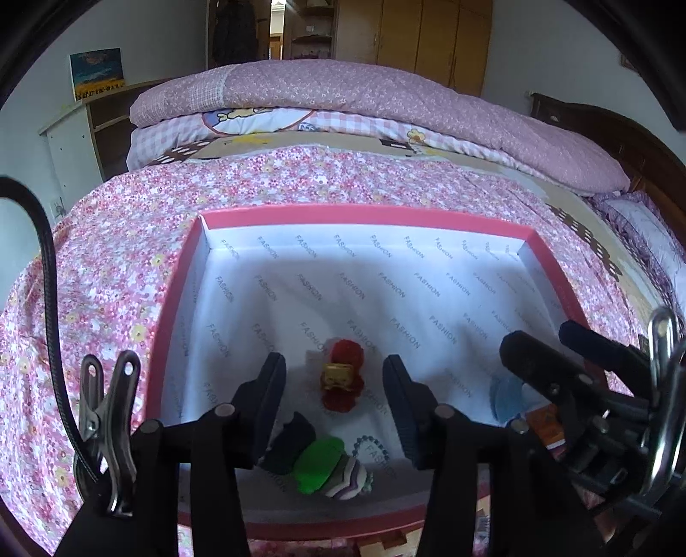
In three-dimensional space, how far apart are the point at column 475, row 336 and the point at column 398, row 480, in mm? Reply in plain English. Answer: Going straight from the point at column 475, row 336 to the point at column 398, row 480 covers 103 millimeters.
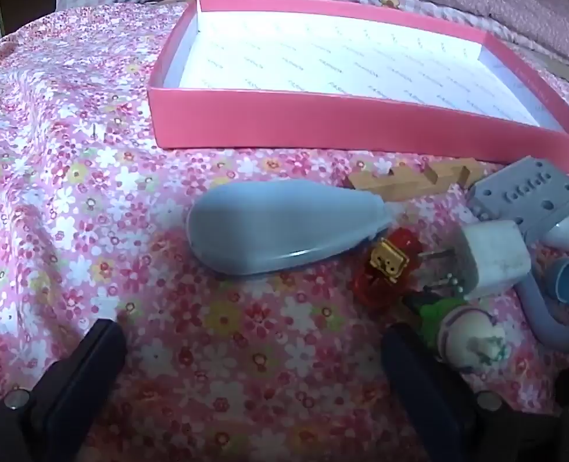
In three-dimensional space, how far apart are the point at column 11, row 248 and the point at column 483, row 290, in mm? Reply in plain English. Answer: Going straight from the point at column 11, row 248 to the point at column 483, row 290 covers 189 millimeters.
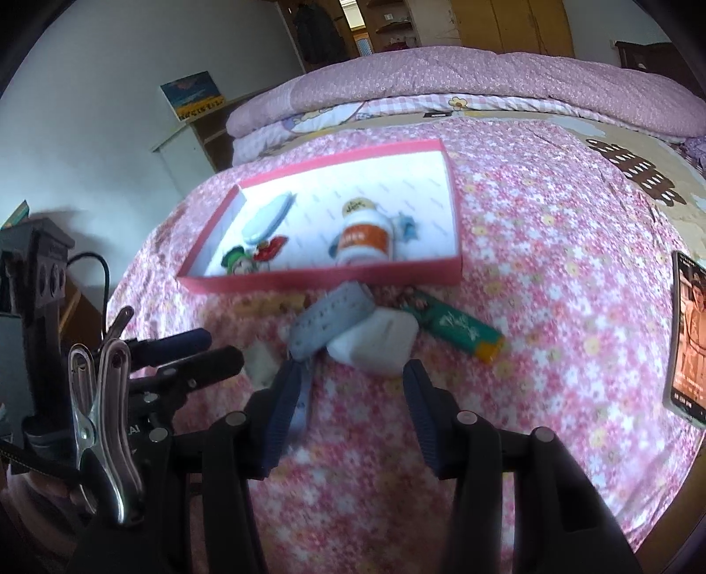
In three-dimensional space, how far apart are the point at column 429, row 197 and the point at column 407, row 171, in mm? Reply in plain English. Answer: Going straight from the point at column 429, row 197 to the point at column 407, row 171 covers 59 millimeters.
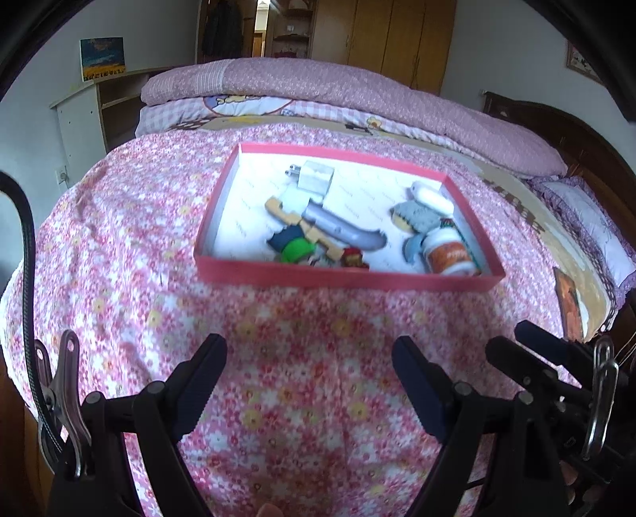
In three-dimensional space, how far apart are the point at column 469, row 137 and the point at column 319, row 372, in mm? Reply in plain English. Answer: Going straight from the point at column 469, row 137 to the point at column 319, row 372 covers 972 millimeters.
